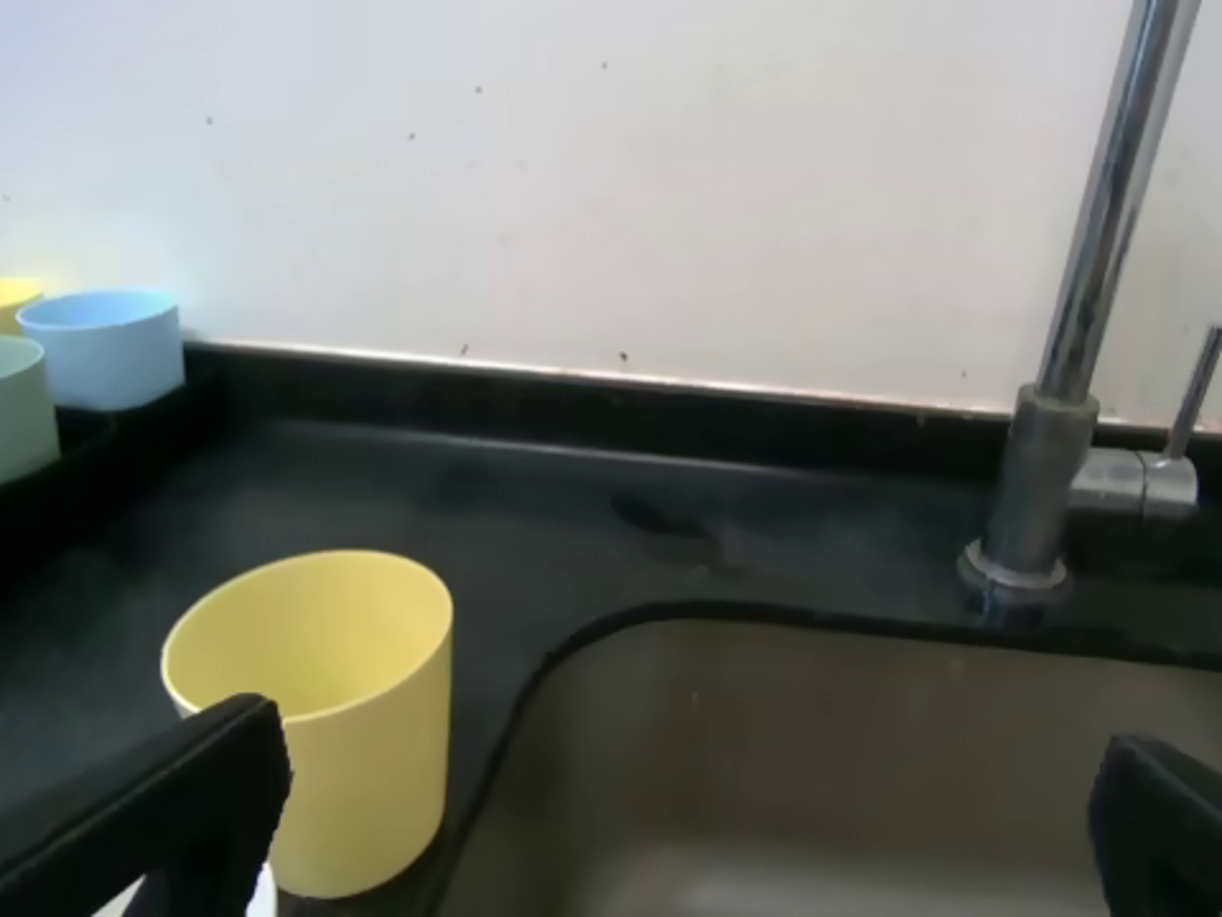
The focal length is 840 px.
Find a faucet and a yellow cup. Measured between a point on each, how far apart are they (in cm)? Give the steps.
Faucet: at (1062, 475), depth ≈ 38.4 cm
Yellow cup: at (322, 632), depth ≈ 27.9 cm
Difference across the image ≈ 30.0 cm
Depth difference = 38.4 − 27.9 = 10.5 cm
Straight-line distance = √(difference across the image² + depth difference²) = √(30.0² + 10.5²) = 31.8 cm
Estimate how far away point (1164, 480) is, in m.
0.39
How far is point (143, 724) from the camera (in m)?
0.32
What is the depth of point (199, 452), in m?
0.50
